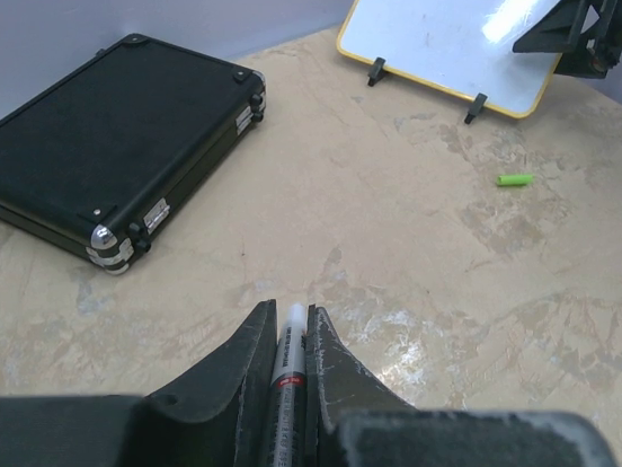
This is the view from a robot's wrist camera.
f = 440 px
- distance from camera to the marker at pixel <290, 341>? Use a full sentence.
- Seen from the camera, the marker at pixel <290, 341> lies at a depth of 12.5 cm.
- Can you tell if the board at pixel <456, 25> is more than 30 cm away from the camera?
- yes
- From the camera, how far is the case at pixel <97, 149>? Tell me briefly.
- The case at pixel <97, 149> sits 44.4 cm from the camera.
- Estimate depth: the spot at <239, 380>. Use a full sentence.
- The image puts the spot at <239, 380> at a depth of 8.2 cm.
- At what distance from the camera does the spot at <197, 150> appear? Use a full sentence.
- Looking through the camera, the spot at <197, 150> is about 46.2 cm away.
- For this image, is the spot at <298, 176> less than 100 cm away from the camera?
- yes
- Camera distance of the spot at <506, 99>? Use a full sentence.
- The image puts the spot at <506, 99> at a depth of 58.7 cm.
- Of the two, the spot at <256, 327> and the spot at <187, 94>, which is closest to the camera? Use a full sentence.
- Measured from the camera, the closer of the spot at <256, 327> and the spot at <187, 94> is the spot at <256, 327>.
